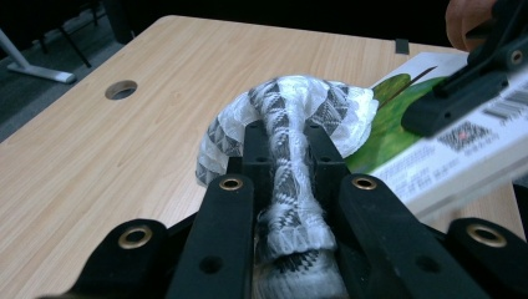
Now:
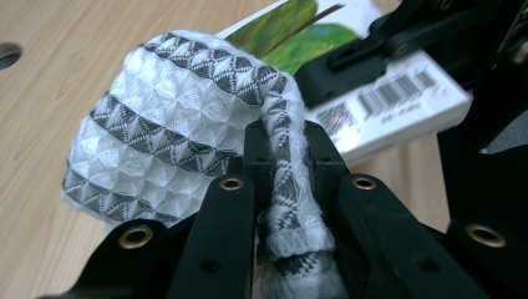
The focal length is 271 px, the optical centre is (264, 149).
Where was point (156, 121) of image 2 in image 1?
hidden
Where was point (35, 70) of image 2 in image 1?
[143, 101]
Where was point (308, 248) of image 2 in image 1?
moved
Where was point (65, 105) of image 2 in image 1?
[161, 129]
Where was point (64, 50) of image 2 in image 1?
[166, 88]
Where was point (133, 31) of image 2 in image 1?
[222, 77]
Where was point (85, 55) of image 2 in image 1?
[182, 93]
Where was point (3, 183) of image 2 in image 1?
[106, 184]
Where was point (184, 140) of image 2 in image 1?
hidden
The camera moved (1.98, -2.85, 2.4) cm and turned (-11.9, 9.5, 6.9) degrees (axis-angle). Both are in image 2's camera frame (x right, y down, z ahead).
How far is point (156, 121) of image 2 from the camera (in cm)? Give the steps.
Same point in image 1: hidden, so can't triangulate
Depth by eye ≈ 12.5 cm
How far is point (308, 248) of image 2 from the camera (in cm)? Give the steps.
Same point in image 1: it moved, so can't triangulate
Depth by eye ≈ 7.2 cm
